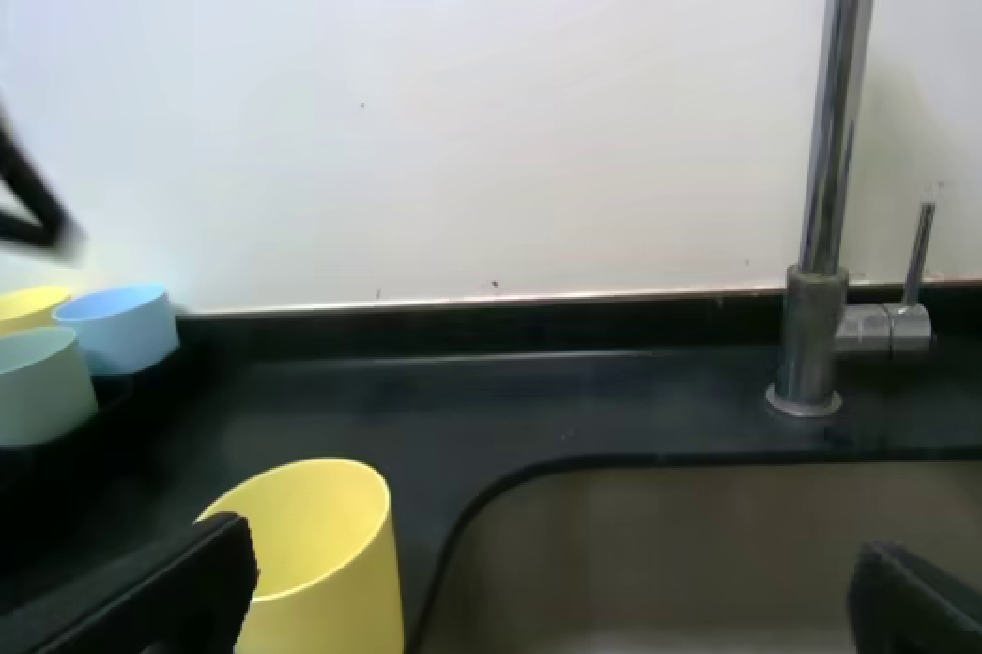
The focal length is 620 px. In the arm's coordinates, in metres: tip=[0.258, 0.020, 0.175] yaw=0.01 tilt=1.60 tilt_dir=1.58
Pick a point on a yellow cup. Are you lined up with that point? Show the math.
Yellow cup: pixel (322, 628)
Where the gripper would land if it went straight down: below the image
Error right in the image ≈ -0.091 m
Error up in the image ≈ 0.069 m
Image right, in the arm's axes = (cos(yaw), sin(yaw)) = (cos(0.01), sin(0.01)) = (1.000, 0.010)
Image up, in the arm's axes = (-sin(yaw), cos(yaw)) = (-0.010, 1.000)
Move = error right × image right + error up × image up = -0.091 × (1.000, 0.010) + 0.069 × (-0.010, 1.000) = (-0.092, 0.068) m
Target = tip + move = (0.258, 0.020) + (-0.092, 0.068) = (0.166, 0.088) m
Distance to move = √((-0.092)² + 0.068²) = 0.114 m
Lined up (within 0.02 m)? 0.114 ≥ 0.02, so no
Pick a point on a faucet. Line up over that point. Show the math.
Faucet: pixel (830, 327)
Where the gripper would land if it went straight down: below the image
Error right in the image ≈ 0.163 m
Error up in the image ≈ 0.291 m
Image right, in the arm's axes = (cos(yaw), sin(yaw)) = (cos(0.01), sin(0.01)) = (1.000, 0.010)
Image up, in the arm's axes = (-sin(yaw), cos(yaw)) = (-0.010, 1.000)
Move = error right × image right + error up × image up = 0.163 × (1.000, 0.010) + 0.291 × (-0.010, 1.000) = (0.160, 0.293) m
Target = tip + move = (0.258, 0.020) + (0.160, 0.293) = (0.418, 0.313) m
Distance to move = √(0.160² + 0.293²) = 0.334 m
Lined up before the move (within 0.02 m)? 0.334 ≥ 0.02, so no
